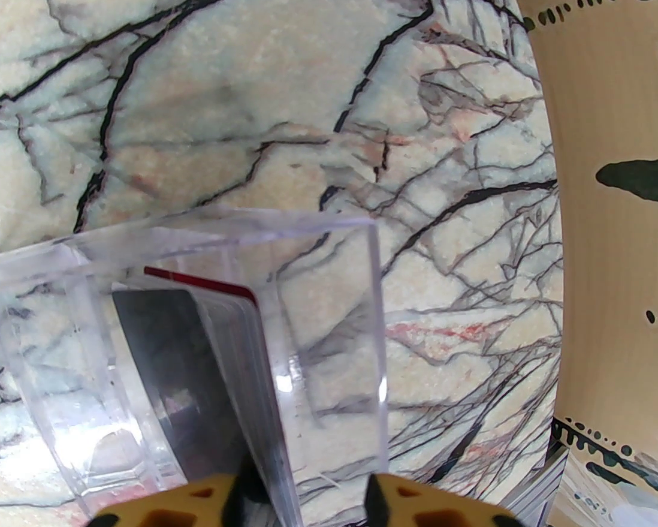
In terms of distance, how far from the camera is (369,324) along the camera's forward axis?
0.178 m

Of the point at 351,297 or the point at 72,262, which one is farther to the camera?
the point at 351,297

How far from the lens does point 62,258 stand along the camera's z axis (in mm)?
116

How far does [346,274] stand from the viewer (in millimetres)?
167

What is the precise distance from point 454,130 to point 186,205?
127 mm

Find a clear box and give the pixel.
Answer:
(334, 286)

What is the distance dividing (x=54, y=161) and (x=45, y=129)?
0.013 meters

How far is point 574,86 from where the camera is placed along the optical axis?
8.97 inches

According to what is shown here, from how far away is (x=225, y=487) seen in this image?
76mm

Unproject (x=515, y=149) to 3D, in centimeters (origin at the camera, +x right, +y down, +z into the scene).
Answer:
(10.4, -6.3, 20.0)

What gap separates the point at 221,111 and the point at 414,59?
91 mm

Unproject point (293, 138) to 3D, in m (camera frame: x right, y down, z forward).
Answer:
(-0.013, -0.047, 0.146)

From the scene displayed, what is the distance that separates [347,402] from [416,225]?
8.8 centimetres

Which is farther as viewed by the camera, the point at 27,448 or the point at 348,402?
the point at 348,402

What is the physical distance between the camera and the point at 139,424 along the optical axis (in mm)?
140

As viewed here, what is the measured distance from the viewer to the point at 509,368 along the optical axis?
236 millimetres

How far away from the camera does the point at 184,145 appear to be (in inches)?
5.10
